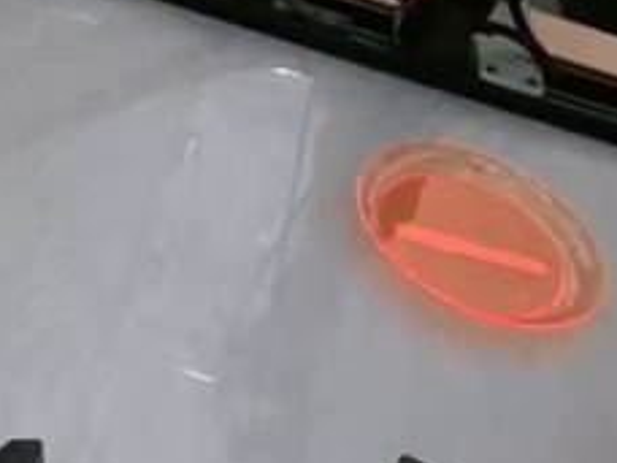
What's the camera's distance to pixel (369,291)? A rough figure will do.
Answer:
About 0.49 m.
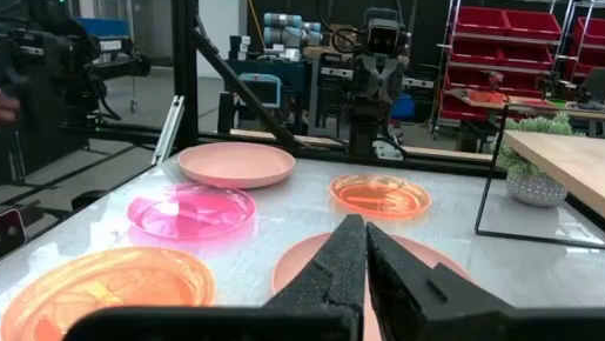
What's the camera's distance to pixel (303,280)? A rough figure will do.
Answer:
About 0.07 m.
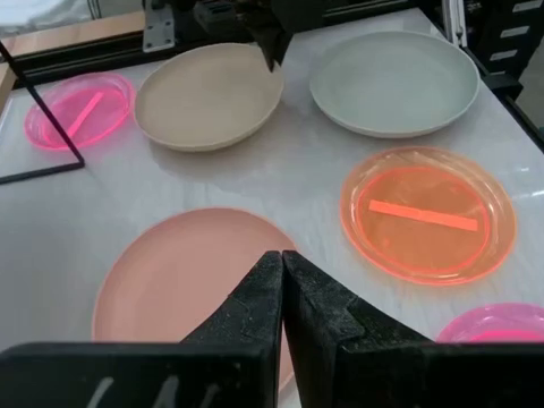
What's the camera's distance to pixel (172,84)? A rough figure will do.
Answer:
About 0.54 m.
